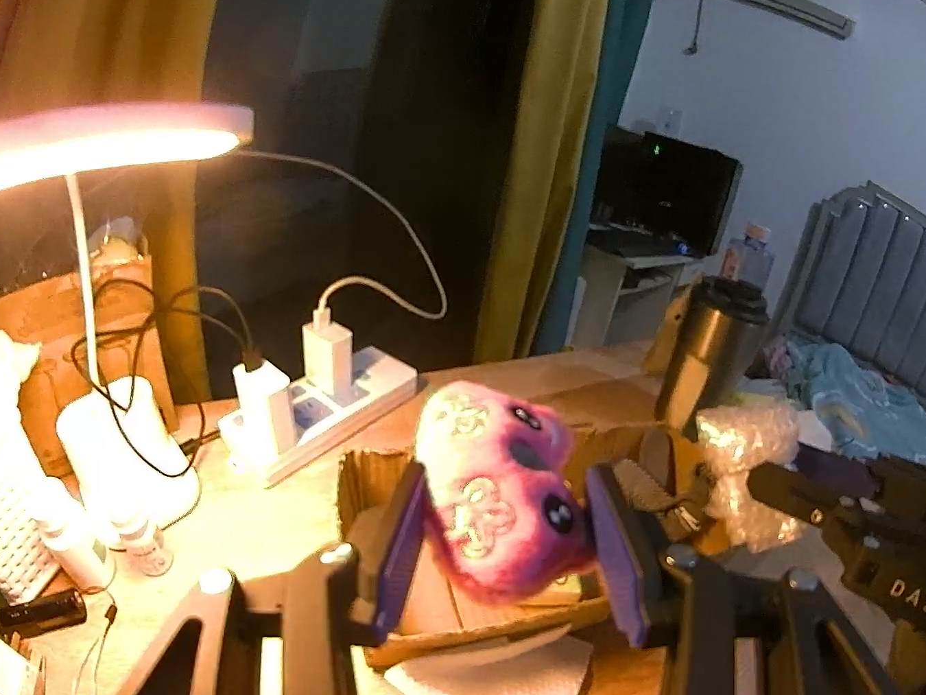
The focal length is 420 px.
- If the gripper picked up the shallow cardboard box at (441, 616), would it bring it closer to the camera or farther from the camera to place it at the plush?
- closer
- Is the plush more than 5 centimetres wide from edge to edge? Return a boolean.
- false
